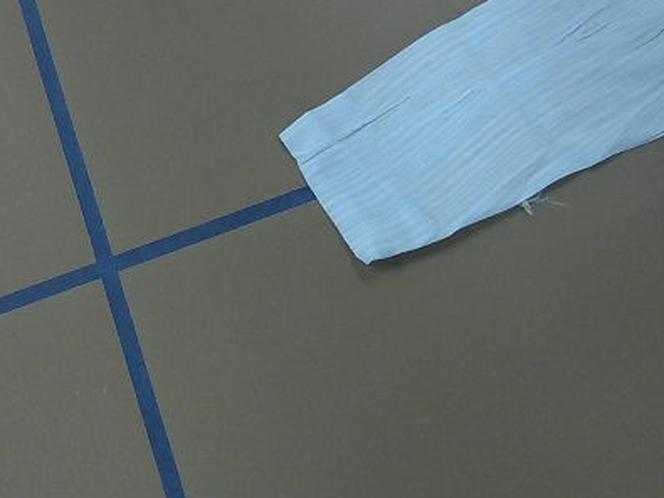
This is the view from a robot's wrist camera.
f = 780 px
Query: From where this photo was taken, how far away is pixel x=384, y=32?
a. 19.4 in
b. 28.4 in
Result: a. 19.4 in
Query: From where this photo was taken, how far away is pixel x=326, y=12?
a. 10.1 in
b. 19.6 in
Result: b. 19.6 in
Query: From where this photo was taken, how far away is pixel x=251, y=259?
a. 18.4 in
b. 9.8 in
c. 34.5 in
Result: a. 18.4 in
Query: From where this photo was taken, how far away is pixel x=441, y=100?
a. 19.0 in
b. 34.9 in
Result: a. 19.0 in
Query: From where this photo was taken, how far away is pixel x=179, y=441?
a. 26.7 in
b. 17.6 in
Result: b. 17.6 in
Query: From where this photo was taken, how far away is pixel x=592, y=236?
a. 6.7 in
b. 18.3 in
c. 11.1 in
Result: b. 18.3 in
